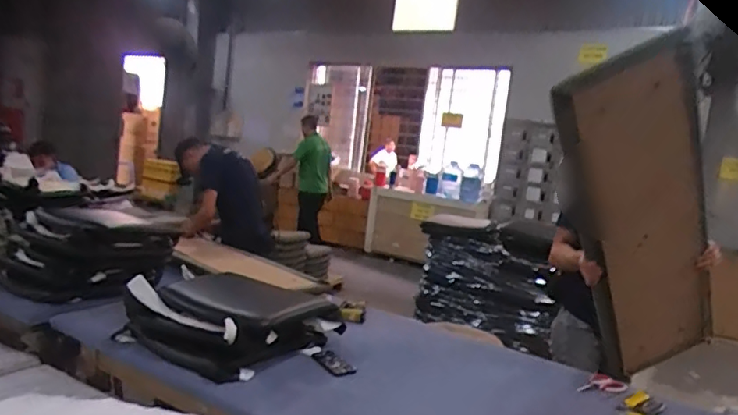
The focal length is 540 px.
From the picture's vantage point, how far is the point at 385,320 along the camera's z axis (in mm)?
2163

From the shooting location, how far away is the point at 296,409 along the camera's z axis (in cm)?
141.4

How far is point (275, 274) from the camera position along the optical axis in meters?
2.353

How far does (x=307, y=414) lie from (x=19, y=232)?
4.783 ft

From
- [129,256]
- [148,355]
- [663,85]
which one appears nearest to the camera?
[663,85]

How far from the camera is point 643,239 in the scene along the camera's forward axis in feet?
5.497

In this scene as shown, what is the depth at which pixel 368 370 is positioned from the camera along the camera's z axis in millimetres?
1646

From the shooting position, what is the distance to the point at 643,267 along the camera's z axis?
1731 mm

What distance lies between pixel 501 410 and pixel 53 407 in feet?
3.803

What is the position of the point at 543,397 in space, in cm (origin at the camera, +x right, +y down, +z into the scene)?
(54.6, 59.5, 169.4)

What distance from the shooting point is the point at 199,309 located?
1.621 metres

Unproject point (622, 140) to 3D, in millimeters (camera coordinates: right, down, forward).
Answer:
(715, -190, 1528)

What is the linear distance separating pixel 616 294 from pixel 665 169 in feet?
1.434

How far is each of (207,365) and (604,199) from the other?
126.8 cm

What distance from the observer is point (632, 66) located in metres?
1.417

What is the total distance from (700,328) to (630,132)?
83.2 cm

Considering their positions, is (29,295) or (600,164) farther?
(29,295)

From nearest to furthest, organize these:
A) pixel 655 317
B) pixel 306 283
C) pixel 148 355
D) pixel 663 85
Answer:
pixel 663 85 → pixel 148 355 → pixel 655 317 → pixel 306 283

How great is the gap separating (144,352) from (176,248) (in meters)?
0.747

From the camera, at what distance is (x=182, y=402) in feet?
5.072

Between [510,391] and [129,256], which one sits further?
[129,256]

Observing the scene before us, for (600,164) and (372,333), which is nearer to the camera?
(600,164)

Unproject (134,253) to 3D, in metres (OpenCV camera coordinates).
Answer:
(-0.877, 0.171, 2.025)
